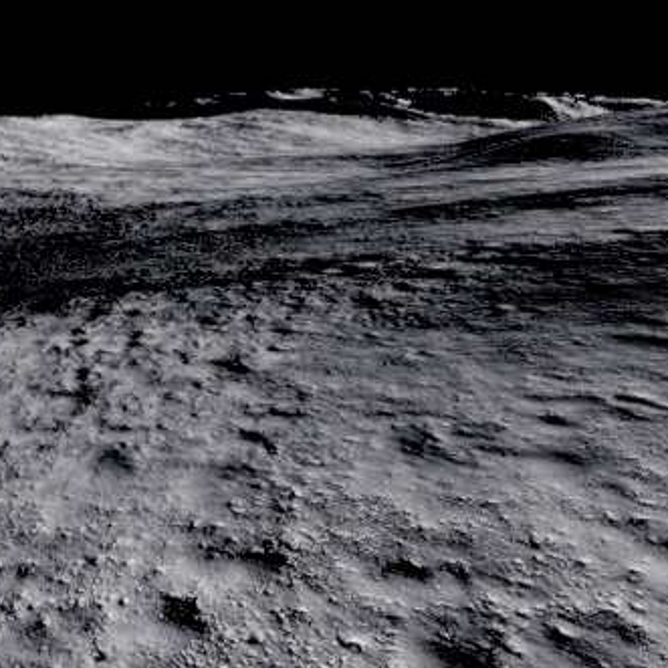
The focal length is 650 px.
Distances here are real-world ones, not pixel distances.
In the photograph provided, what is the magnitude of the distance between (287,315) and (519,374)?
8109mm

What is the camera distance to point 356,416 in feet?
32.8

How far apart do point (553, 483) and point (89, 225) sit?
205ft

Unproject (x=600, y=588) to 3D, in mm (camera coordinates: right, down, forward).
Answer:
(2079, 2037, 5671)

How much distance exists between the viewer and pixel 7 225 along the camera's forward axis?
69170 millimetres

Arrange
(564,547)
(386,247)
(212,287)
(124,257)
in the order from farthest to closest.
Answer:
1. (124,257)
2. (386,247)
3. (212,287)
4. (564,547)

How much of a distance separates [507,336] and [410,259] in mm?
11190

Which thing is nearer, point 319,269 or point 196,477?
point 196,477

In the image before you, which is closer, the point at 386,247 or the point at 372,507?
the point at 372,507

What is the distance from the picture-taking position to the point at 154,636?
16.8 ft

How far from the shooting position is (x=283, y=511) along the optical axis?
7.15 meters

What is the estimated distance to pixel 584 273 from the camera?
18.1 meters

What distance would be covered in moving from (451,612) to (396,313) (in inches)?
461

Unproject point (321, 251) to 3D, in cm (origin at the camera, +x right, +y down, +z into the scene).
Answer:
(-73, -390, 3048)

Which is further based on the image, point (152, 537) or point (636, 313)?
point (636, 313)

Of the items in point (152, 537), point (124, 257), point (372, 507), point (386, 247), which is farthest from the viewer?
point (124, 257)

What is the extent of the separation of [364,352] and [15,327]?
51.5 ft

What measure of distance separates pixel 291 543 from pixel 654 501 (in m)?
3.63

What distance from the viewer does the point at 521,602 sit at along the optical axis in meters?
5.51

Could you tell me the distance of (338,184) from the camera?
74846 mm

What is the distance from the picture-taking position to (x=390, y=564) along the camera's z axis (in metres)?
6.09

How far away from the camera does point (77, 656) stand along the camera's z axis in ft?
16.0

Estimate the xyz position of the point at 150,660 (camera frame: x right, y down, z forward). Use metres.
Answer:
(-1.42, 2.50, 4.84)
